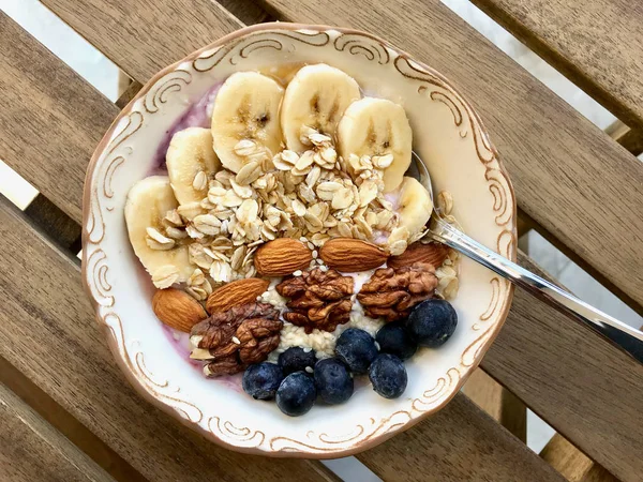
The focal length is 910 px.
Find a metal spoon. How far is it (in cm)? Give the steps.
Pixel: (527, 279)
Endpoints: (407, 174), (641, 356)
Size in pixels = √((641 - 407)² + (356 - 174)²) = 296 px
Actual size ≈ 11.0 cm
Distance from the camera = focal length · actual size / size in pixels = 910 · 11.0 / 296 = 33.8 cm
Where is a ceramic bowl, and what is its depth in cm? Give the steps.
Pixel: (446, 165)
Endpoints: (124, 371), (475, 114)
Size in pixels = √((475 - 124)² + (371 - 114)²) = 435 px
Actual size ≈ 16.5 cm
Distance from the camera = focal length · actual size / size in pixels = 910 · 16.5 / 435 = 34.5 cm
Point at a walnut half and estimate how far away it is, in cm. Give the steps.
Pixel: (236, 337)
Endpoints: (190, 357), (279, 319)
Size in pixels = √((279 - 190)² + (357 - 319)²) = 97 px
Actual size ≈ 3.7 cm
Distance from the camera = focal length · actual size / size in pixels = 910 · 3.7 / 97 = 34.7 cm
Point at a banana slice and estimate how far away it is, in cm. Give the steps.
Pixel: (151, 216)
Endpoints: (141, 180), (170, 285)
Size in pixels = √((170 - 141)² + (285 - 180)²) = 109 px
Actual size ≈ 4.2 cm
Distance from the camera = focal length · actual size / size in pixels = 910 · 4.2 / 109 = 35.1 cm
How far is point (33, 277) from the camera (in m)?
0.374
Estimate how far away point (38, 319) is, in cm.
37.4
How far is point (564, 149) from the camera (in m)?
0.378
